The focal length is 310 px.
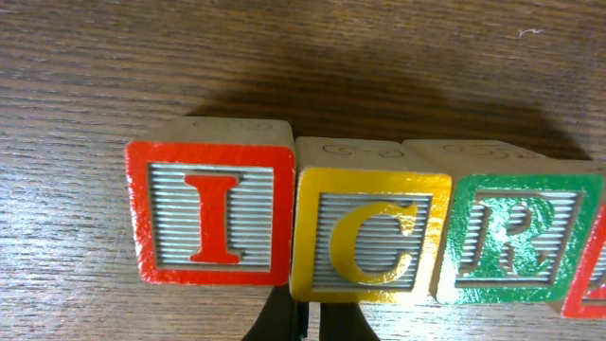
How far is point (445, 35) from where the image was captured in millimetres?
80

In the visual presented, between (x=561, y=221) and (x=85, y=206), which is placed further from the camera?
(x=85, y=206)

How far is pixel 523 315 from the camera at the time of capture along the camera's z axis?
0.109 meters

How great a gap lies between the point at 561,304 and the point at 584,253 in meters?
0.014

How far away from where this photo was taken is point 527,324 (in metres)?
0.111

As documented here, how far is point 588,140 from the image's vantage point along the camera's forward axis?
0.091 m

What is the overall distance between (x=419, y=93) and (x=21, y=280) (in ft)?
0.432

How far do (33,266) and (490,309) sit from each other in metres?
0.151

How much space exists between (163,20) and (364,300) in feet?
0.267

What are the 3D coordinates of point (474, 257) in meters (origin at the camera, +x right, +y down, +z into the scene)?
(0.036, 0.018, 0.064)

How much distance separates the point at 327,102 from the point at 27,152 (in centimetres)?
8.2

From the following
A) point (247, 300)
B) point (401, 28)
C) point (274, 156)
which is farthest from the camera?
point (247, 300)

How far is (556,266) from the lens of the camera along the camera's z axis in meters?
0.066

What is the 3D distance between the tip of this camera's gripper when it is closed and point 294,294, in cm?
3.2

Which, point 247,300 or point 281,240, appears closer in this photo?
point 281,240

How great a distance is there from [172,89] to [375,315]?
9.7 cm

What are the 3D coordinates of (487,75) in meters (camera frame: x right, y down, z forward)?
(0.050, -0.026, 0.084)

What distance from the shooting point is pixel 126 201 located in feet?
0.290

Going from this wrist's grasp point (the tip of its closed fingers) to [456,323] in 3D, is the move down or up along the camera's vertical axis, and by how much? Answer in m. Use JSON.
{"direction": "down", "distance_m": 0.021}

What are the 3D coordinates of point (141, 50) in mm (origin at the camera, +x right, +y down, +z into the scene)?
(-41, -30, 77)

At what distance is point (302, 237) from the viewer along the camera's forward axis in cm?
6.0

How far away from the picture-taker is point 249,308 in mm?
102

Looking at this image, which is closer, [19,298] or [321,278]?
[321,278]

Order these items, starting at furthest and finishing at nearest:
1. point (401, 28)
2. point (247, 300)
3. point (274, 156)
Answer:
point (247, 300)
point (401, 28)
point (274, 156)

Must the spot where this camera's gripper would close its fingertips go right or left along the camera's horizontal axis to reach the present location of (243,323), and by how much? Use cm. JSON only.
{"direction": "left", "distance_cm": 1.9}

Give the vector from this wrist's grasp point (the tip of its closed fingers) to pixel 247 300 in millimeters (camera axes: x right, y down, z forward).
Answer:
(-17, 9, 6)

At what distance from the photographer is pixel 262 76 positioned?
0.081 meters
